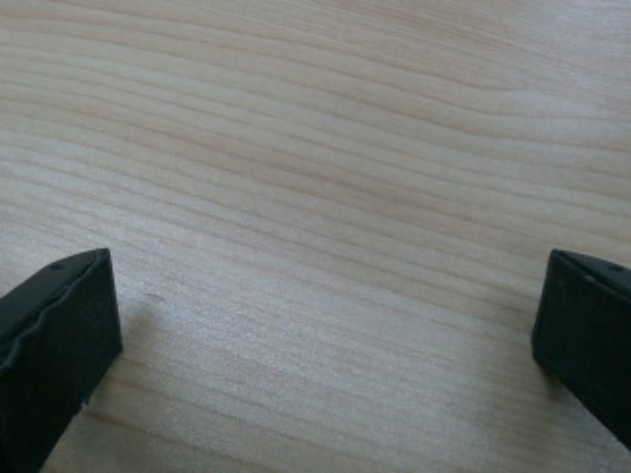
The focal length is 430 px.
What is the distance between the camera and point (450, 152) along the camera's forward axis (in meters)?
0.122

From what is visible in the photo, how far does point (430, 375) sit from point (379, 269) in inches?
1.03

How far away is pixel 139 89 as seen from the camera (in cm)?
12.7

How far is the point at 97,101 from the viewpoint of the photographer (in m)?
0.124

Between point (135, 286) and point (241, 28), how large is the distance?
0.306ft

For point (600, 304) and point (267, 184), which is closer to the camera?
point (600, 304)

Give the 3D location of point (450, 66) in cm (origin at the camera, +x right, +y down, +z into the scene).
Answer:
(4.2, -5.4, 13.7)

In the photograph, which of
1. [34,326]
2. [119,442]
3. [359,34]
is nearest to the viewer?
[34,326]

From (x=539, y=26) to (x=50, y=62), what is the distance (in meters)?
0.161

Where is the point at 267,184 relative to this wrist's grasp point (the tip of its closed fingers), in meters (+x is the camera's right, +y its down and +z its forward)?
(-0.014, -0.020, 0.001)

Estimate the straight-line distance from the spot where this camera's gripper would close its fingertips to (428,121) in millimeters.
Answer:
52

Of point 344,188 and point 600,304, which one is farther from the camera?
point 344,188

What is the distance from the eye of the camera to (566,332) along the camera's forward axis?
0.259 ft

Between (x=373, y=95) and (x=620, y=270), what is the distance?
3.16 inches

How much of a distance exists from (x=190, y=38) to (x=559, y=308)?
0.129 m

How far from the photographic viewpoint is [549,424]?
0.091 m

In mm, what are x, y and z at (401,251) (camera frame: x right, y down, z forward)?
(21, 4, 107)

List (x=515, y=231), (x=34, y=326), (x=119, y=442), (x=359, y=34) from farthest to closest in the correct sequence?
1. (x=359, y=34)
2. (x=515, y=231)
3. (x=119, y=442)
4. (x=34, y=326)

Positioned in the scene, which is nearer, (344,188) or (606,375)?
(606,375)

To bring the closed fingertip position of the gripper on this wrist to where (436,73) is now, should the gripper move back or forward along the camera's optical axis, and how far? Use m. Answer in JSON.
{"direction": "forward", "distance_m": 0.023}

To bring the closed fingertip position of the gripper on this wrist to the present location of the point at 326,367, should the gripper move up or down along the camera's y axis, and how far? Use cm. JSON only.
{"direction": "down", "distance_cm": 2.2}

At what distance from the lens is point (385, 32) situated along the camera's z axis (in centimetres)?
14.3

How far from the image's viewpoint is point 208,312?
0.319 ft

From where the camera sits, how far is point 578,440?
9.0 centimetres

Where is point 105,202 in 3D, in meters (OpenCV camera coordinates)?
(-0.055, -0.009, 0.109)

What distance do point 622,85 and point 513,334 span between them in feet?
0.302

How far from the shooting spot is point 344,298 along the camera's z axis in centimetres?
10.1
